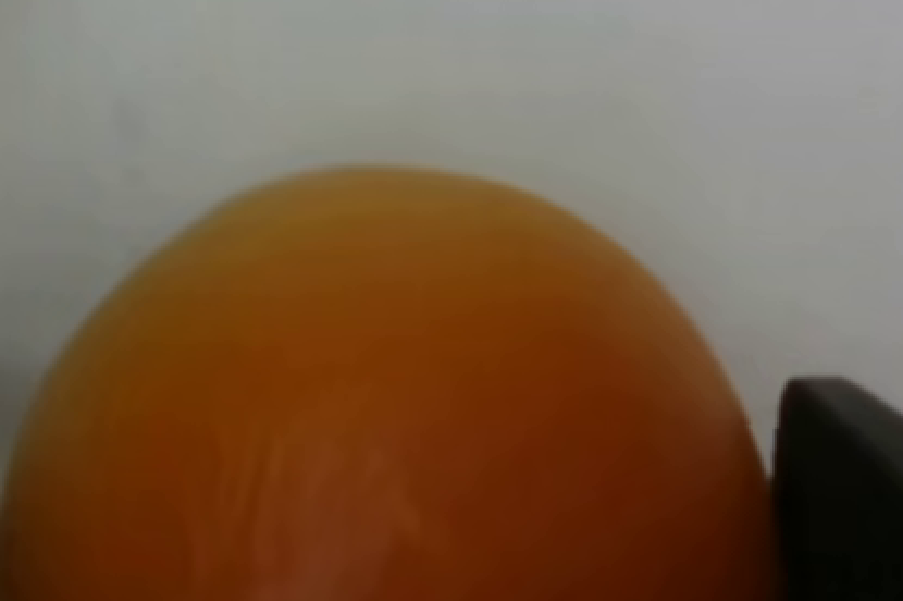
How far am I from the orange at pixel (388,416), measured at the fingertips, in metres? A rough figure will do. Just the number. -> 0.03
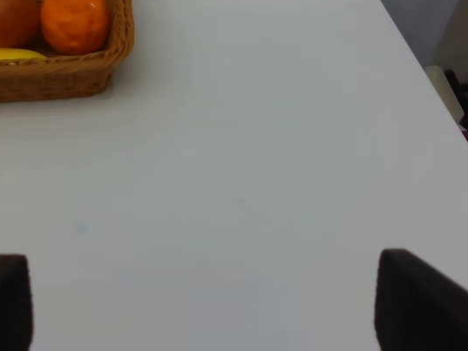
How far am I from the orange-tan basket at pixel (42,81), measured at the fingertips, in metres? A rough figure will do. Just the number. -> 0.39
